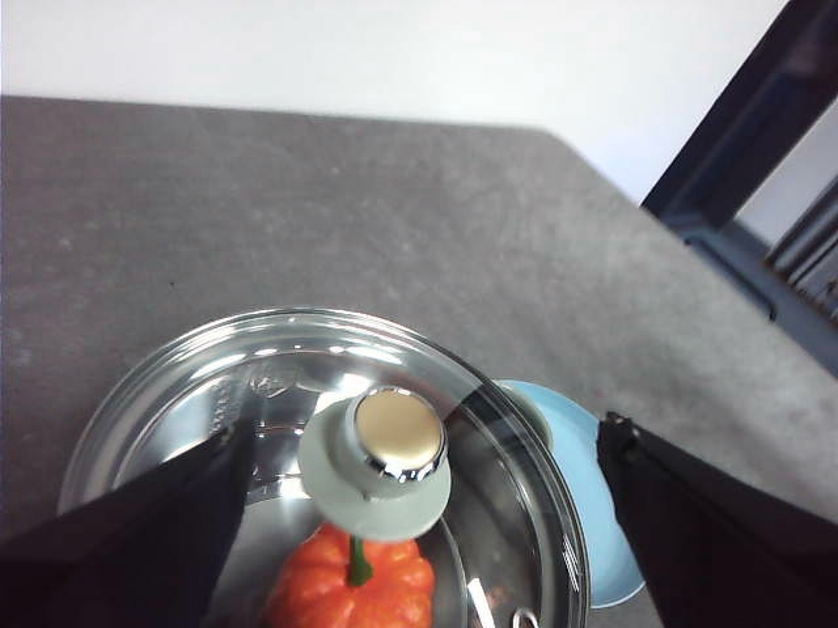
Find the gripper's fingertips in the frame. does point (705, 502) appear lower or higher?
lower
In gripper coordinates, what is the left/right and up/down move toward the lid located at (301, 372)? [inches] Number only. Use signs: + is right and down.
-3, 3
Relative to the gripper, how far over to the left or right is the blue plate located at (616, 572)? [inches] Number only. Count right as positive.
6
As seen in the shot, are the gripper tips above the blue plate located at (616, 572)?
yes
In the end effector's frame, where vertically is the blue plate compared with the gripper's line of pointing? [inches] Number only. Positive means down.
11
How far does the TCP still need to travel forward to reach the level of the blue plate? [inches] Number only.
10
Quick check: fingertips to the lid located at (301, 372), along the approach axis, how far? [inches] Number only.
8
